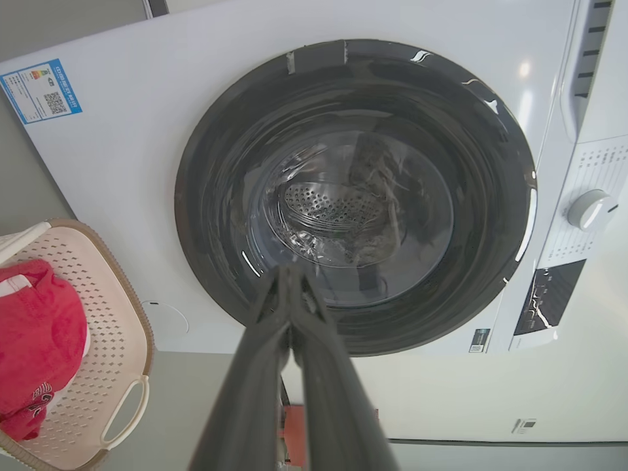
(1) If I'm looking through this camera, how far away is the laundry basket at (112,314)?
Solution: Approximately 19.8 inches
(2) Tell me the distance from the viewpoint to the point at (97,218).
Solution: Approximately 22.5 inches
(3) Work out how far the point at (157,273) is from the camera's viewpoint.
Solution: Approximately 23.9 inches
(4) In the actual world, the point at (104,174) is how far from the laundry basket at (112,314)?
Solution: Approximately 9.4 inches
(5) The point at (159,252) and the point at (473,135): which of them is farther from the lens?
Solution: The point at (159,252)
